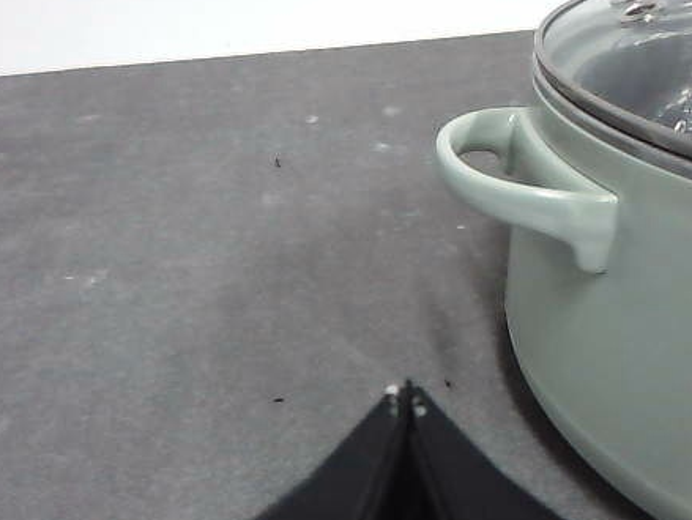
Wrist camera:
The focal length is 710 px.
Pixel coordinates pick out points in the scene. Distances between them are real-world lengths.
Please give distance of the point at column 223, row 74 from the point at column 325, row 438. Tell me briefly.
Roughly 499 mm in a straight line.
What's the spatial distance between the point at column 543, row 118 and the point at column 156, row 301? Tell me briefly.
Best guess: 238 mm.
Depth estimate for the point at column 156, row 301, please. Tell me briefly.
I'd estimate 386 mm.
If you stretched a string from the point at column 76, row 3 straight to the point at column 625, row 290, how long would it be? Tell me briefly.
~688 mm
